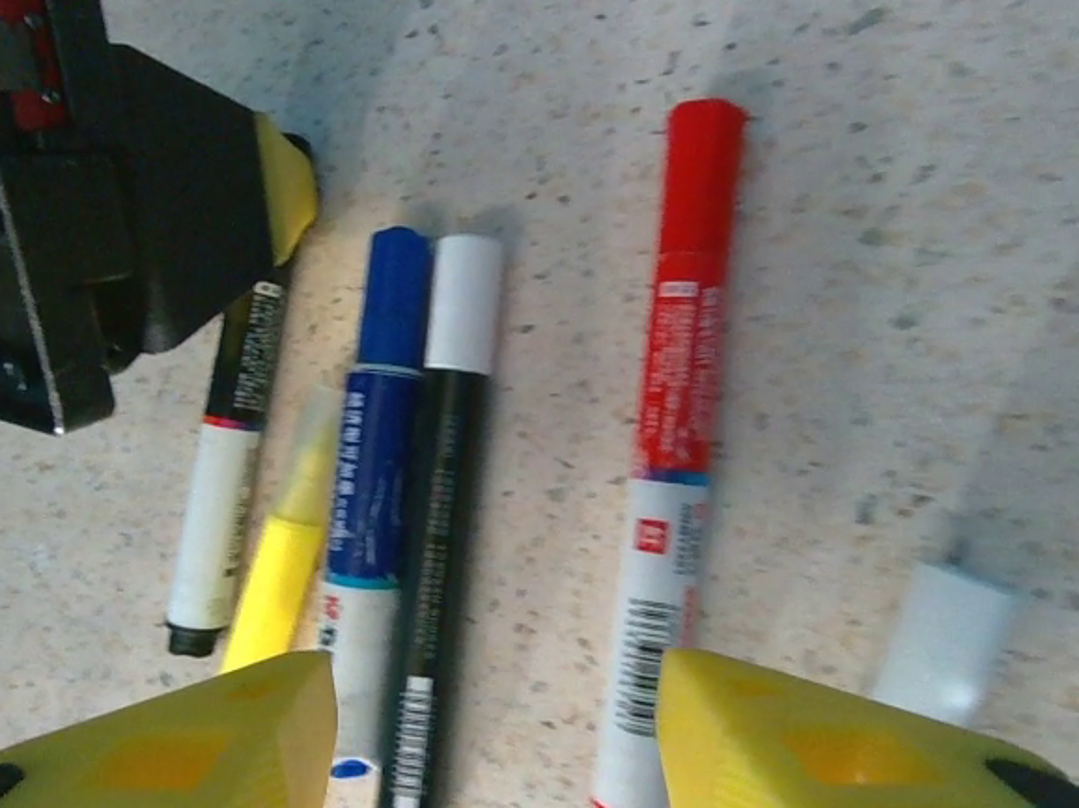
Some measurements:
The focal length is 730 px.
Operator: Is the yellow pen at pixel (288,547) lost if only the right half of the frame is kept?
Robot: yes
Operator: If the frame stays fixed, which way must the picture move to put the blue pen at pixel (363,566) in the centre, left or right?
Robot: right
